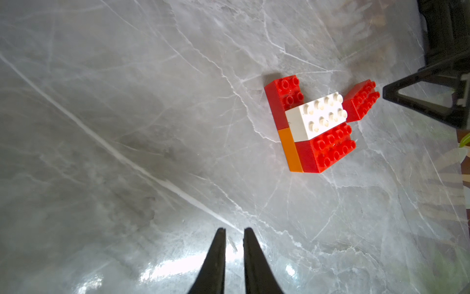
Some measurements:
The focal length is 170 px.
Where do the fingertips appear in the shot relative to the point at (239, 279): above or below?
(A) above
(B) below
A

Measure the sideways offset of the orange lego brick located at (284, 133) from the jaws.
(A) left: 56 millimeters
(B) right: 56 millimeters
B

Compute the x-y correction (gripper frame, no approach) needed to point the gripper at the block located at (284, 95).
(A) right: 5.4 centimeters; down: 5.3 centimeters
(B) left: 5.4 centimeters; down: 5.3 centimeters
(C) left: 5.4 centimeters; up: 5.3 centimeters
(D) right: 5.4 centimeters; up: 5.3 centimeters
D

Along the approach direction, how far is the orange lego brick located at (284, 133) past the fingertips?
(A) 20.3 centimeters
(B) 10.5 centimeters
B

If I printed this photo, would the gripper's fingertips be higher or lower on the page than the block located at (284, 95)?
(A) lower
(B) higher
A

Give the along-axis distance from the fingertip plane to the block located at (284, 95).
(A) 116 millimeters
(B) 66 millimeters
A

